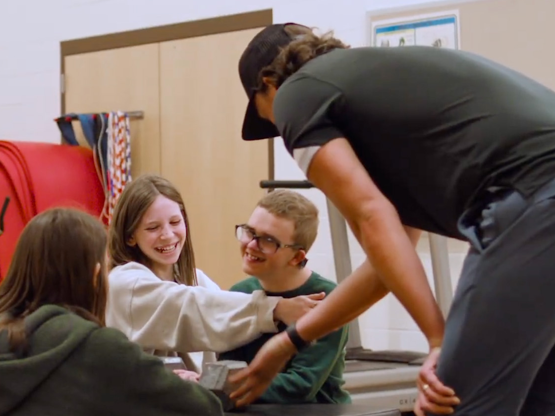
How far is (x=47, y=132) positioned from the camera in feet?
23.6

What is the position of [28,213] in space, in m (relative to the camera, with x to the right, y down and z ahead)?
(-1.35, 0.03, 6.04)

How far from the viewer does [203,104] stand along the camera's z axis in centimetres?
647

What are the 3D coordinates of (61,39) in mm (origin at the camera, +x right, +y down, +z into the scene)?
(-1380, -1080, 7119)

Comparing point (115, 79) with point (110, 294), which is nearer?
point (110, 294)

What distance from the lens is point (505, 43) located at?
17.8ft

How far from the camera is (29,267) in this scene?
2.01 m

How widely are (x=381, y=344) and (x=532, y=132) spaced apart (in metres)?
4.17

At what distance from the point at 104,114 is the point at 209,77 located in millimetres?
694

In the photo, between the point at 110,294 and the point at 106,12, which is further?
the point at 106,12

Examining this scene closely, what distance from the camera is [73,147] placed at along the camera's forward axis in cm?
656

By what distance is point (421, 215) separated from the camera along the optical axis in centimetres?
196

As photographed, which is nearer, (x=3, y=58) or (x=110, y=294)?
(x=110, y=294)

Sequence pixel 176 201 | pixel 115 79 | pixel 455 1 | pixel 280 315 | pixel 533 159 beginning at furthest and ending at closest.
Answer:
pixel 115 79 > pixel 455 1 > pixel 176 201 > pixel 280 315 > pixel 533 159

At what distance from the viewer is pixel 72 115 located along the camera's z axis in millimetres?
6618

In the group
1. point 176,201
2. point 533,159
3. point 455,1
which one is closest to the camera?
point 533,159

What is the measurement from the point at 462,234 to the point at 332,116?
0.28m

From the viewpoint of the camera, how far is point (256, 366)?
2.26m

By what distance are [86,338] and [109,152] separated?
15.5ft

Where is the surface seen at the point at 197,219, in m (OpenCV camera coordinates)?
(-0.46, 0.06, 6.46)

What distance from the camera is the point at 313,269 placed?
6.15 metres

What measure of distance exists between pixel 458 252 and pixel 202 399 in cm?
367

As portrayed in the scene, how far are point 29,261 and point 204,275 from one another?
1.08m
